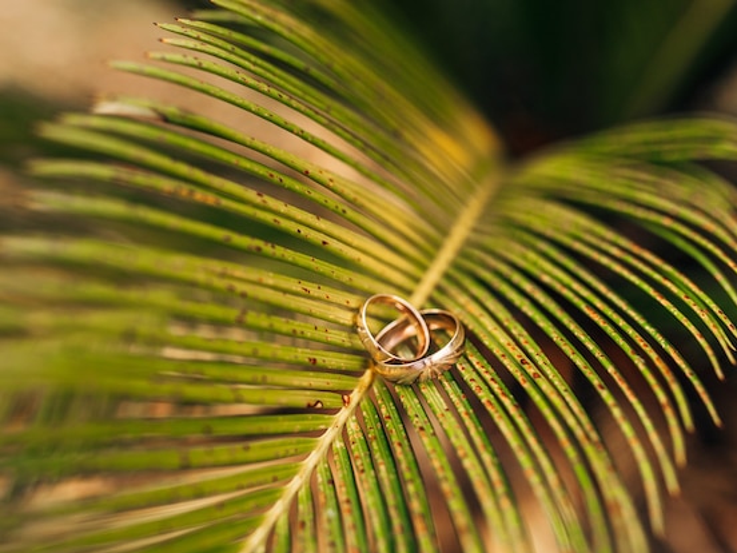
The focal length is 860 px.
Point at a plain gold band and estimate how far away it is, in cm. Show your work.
Pixel: (425, 362)
Opposite edges: (377, 369), (463, 327)
Span in the image = √((463 − 377)² + (369 − 327)²) = 96 px
True span ≈ 2.1 cm
Depth = focal length × true span / span in the image = 860 × 2.1 / 96 = 18.8 cm
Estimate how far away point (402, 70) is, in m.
0.27
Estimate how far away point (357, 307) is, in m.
0.20
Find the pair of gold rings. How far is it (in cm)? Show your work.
Pixel: (410, 341)
Opposite edges: (357, 329), (463, 351)
Span in the image = √((463 − 357)² + (351 − 329)²) = 108 px
True span ≈ 2.6 cm
Depth = focal length × true span / span in the image = 860 × 2.6 / 108 = 20.7 cm
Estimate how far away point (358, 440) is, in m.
0.17
